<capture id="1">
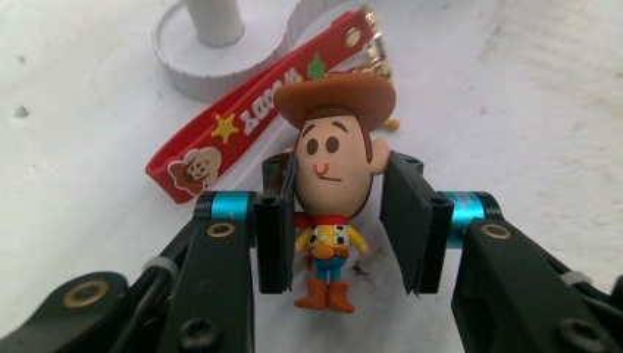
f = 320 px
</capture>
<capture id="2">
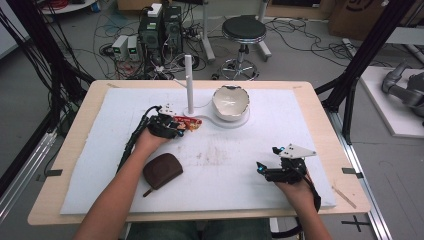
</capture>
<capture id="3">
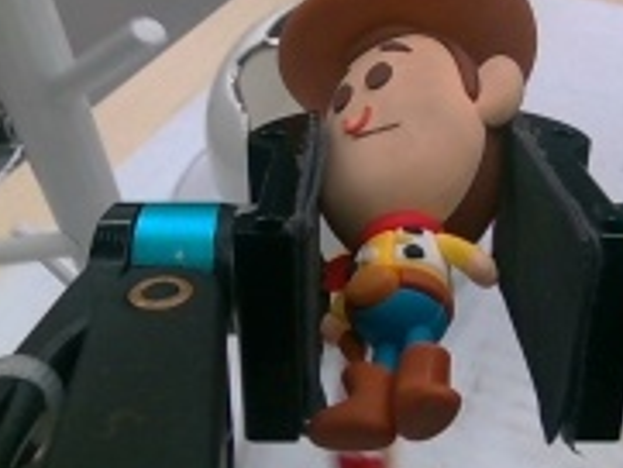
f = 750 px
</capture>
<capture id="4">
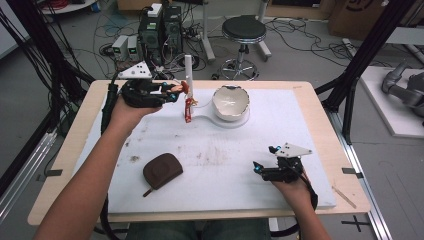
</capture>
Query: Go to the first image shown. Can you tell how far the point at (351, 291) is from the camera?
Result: 10.3 centimetres.
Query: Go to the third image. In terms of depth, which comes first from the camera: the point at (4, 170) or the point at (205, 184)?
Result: The point at (205, 184).
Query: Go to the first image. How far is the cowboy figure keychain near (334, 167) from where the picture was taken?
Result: 8.5 centimetres.
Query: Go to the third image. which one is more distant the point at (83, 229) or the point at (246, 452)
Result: The point at (246, 452).
